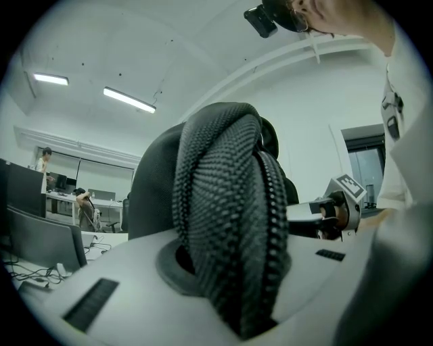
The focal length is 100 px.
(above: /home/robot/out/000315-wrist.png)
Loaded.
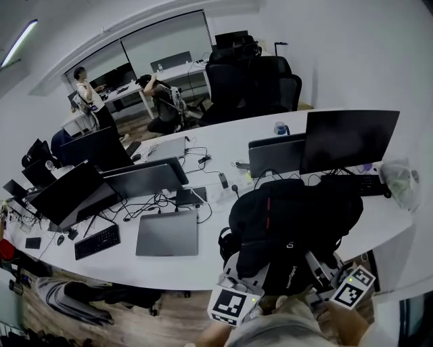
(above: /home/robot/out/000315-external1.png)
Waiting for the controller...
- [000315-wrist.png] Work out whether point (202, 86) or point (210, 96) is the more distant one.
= point (202, 86)
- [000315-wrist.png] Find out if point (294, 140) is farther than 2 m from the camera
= no
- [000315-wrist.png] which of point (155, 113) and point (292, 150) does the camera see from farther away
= point (155, 113)
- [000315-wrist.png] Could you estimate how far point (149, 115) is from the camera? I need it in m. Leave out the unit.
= 2.31
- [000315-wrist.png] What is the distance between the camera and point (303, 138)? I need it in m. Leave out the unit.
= 0.88
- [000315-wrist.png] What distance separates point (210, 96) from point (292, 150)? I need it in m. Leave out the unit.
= 1.48
